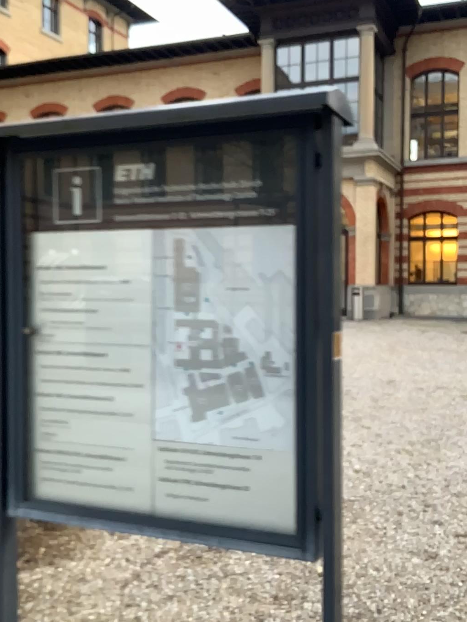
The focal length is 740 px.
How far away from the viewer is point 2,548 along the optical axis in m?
2.26

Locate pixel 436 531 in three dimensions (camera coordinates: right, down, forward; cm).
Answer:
(118, 129, 434)

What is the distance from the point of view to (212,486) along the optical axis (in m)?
1.99

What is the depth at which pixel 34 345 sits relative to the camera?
221 centimetres

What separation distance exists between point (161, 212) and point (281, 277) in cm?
40

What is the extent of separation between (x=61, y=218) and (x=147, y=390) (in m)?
0.57

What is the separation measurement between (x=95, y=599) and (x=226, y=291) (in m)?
2.12

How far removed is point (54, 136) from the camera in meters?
2.11

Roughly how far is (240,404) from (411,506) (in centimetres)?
318

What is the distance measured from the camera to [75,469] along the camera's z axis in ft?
7.13

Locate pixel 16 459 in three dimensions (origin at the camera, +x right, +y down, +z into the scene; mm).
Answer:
(-653, 446, 2245)

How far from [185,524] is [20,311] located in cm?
80

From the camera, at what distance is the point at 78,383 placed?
216 centimetres

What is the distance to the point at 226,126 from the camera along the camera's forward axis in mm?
1883

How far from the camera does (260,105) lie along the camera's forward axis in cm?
179

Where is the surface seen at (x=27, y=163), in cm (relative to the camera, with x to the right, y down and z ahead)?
(-61, -44, 219)

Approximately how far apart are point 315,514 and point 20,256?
114 cm

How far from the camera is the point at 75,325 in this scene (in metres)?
2.15
